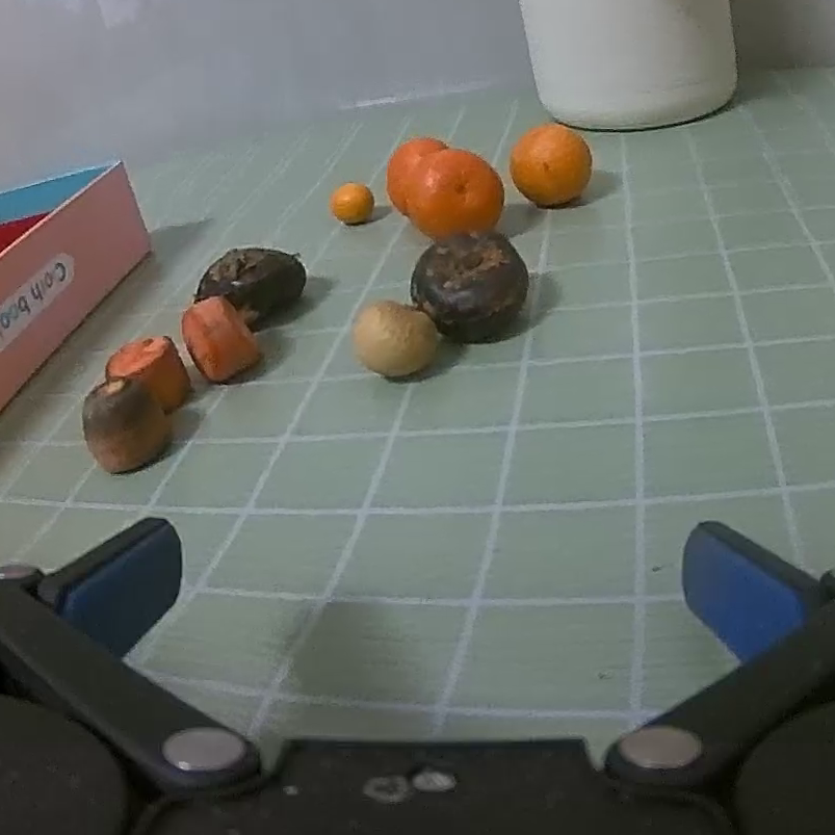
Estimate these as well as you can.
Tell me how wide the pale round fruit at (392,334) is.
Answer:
~0.028 m.
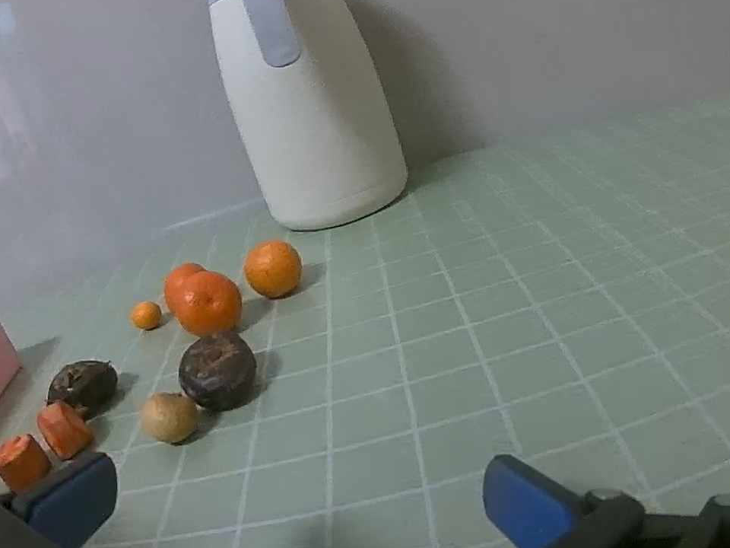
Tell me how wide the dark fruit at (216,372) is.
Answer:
~0.040 m.
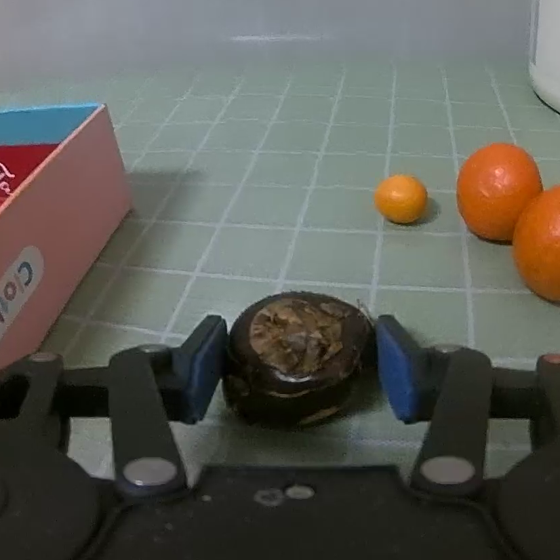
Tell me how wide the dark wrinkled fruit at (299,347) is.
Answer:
~0.034 m.
